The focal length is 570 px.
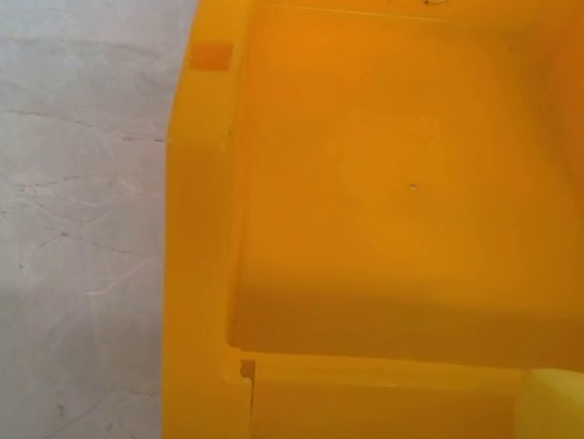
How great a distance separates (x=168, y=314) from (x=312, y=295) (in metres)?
0.067

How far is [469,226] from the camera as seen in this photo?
6.74 inches

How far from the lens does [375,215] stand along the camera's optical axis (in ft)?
0.555

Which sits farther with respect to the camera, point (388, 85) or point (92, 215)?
point (388, 85)

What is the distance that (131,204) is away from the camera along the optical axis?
0.163 m

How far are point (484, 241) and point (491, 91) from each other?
0.062 meters

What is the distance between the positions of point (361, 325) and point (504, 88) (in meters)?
0.106

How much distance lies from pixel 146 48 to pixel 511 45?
0.441ft

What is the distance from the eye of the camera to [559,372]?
0.093m

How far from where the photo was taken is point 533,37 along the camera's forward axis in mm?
215

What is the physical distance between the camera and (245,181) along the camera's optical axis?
0.168m

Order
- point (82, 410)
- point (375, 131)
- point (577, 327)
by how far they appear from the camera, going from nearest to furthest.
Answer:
point (82, 410) → point (577, 327) → point (375, 131)

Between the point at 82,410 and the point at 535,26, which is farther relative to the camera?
the point at 535,26

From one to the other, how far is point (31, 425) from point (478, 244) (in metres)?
0.126

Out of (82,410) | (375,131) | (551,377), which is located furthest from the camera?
(375,131)

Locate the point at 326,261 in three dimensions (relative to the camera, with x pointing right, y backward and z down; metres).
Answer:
(0.009, -0.159, 0.011)

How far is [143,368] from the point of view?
5.50 inches

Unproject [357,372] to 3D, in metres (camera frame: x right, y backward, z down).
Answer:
(0.011, -0.099, 0.026)

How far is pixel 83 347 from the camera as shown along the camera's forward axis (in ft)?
0.459

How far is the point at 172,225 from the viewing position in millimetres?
87

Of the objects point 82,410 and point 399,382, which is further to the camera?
point 82,410

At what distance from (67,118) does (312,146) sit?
0.080 meters

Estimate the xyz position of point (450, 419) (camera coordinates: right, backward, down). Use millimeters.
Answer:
(27, -102, 34)
